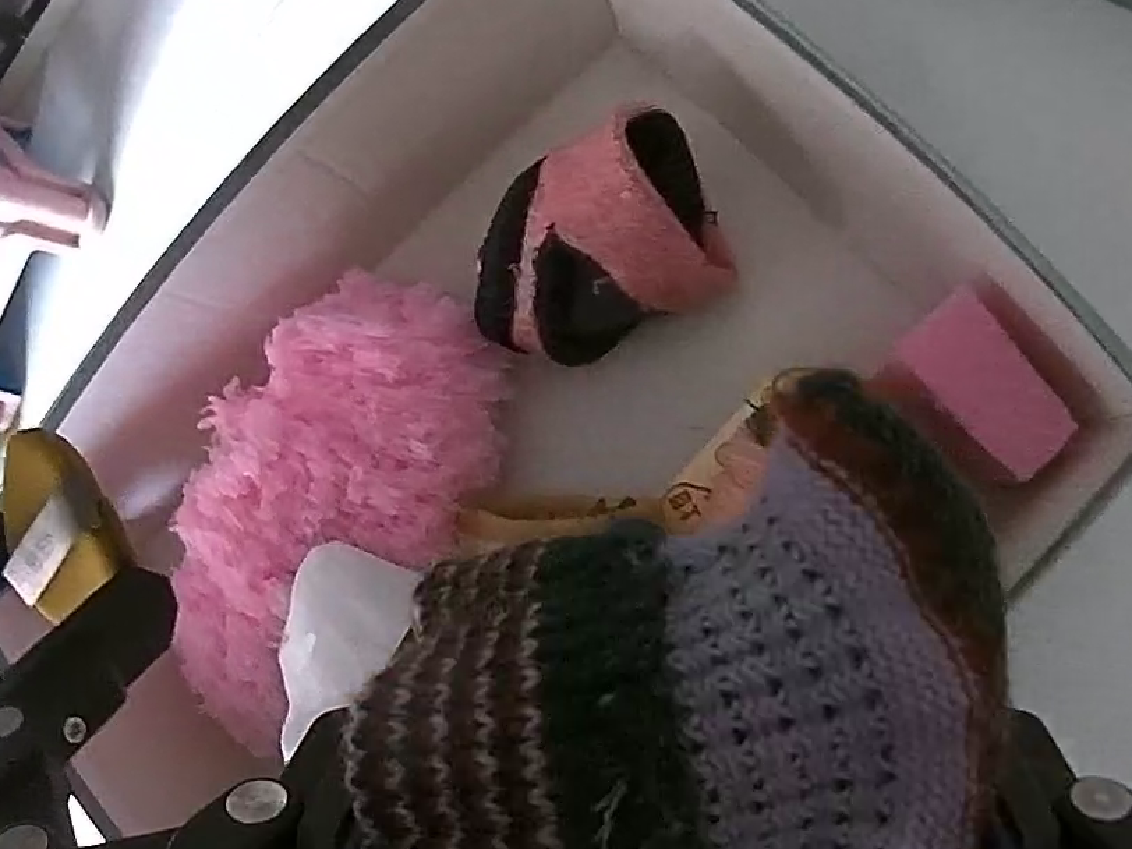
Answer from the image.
> Suppose the fluffy pink pom-pom at (347, 428) is moved to where the pink sponge block at (983, 378) now sits. Which way does it go in the image, left or right?
A) right
B) left
A
> If we cropped this photo down to only its right half, would the fluffy pink pom-pom at (347, 428) still be in it?
A) yes
B) no
B
> Tap the pink sponge block at (983, 378) on its side farthest from the pink-and-black knitted roll at (605, 247). Does it scoot left or right as the camera sees it?
A) right
B) left
B
